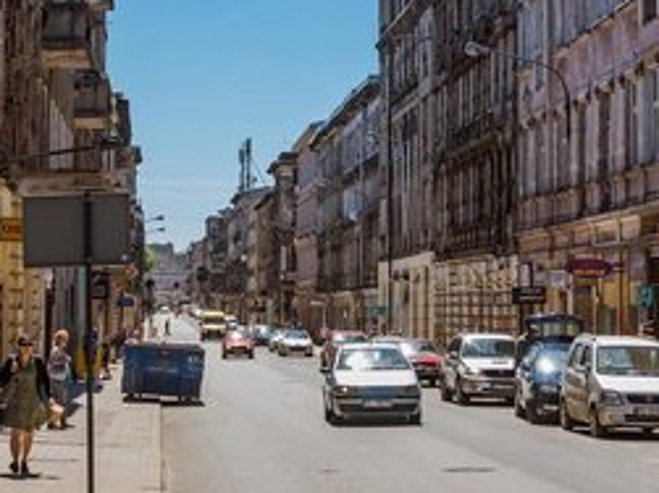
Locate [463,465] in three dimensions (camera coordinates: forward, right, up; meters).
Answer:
(23.94, 1.78, -2.91)

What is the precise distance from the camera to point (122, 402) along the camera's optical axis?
41555mm

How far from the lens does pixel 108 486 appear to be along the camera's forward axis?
19.8 meters

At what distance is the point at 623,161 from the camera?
44.8 metres

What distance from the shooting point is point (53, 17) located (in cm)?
4338

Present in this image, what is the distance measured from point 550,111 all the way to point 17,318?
71.7 feet

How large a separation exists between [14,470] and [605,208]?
93.3ft

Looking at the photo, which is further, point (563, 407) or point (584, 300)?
point (584, 300)

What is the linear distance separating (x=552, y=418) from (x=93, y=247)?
20.1m

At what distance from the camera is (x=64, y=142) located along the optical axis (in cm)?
5328

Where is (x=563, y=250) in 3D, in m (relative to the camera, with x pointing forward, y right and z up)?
(51.47, 6.73, -0.10)

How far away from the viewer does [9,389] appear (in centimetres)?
2289

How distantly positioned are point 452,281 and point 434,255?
3930mm

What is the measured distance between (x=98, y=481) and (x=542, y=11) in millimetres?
37573

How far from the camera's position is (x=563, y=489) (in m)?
20.3

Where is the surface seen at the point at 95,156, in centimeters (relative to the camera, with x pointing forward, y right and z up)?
(4983, -657, 255)

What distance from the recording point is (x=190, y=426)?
3318 cm

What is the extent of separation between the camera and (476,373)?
42536 millimetres

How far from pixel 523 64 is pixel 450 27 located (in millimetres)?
16654
